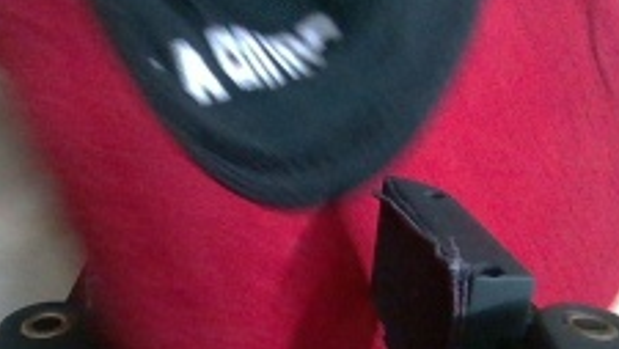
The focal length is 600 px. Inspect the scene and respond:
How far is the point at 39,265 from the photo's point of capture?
0.392 feet

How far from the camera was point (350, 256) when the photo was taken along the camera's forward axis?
128 mm

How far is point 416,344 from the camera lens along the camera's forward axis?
3.47 inches

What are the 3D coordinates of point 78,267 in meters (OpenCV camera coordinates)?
(-0.050, 0.020, 0.123)

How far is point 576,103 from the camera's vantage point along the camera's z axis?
0.199 meters

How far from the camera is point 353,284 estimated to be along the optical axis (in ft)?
0.411

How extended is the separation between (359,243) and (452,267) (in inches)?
2.11

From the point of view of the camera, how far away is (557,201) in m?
0.183

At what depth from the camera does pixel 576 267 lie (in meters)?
0.179

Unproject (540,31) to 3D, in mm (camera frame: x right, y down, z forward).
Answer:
(71, -44, 200)

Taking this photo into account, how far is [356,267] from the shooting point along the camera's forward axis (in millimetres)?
127

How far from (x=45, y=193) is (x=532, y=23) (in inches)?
6.10

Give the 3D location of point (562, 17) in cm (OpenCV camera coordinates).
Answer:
(8.0, -5.0, 20.7)

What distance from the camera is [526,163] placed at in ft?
0.595
